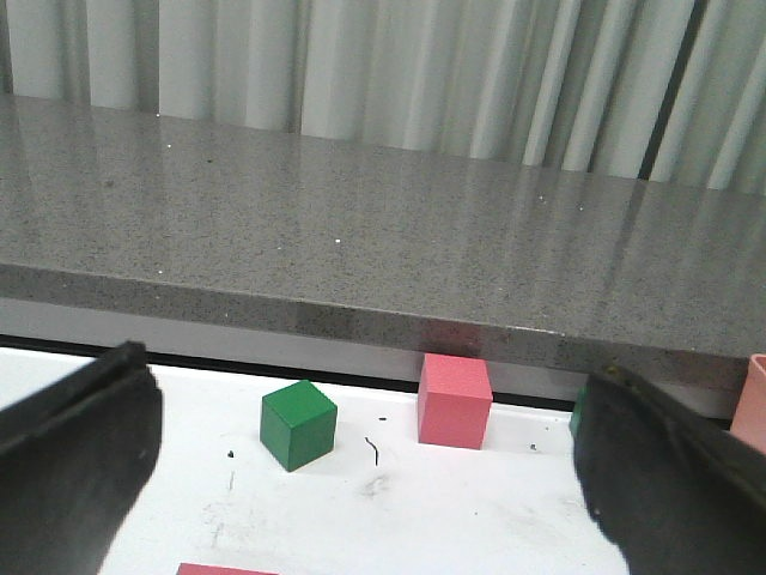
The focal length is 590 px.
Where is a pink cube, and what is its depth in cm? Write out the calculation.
Position in the image: (456, 392)
Edge pixels: (449, 444), (459, 358)
Size in pixels = sqrt((459 - 449)^2 + (444 - 358)^2) = 87 px
True size ≈ 8.1 cm
Distance from the camera = focal length * true size / size in pixels = 590 * 8.1 / 87 = 54.9 cm
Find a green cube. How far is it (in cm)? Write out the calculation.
Position in the image: (299, 416)
Edge pixels: (262, 441), (334, 404)
Size in pixels = sqrt((334 - 262)^2 + (441 - 404)^2) = 81 px
True size ≈ 7.2 cm
Distance from the camera = focal length * true size / size in pixels = 590 * 7.2 / 81 = 52.4 cm
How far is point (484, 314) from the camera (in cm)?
59.0
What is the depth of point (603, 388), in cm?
9.3
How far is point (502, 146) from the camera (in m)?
1.149
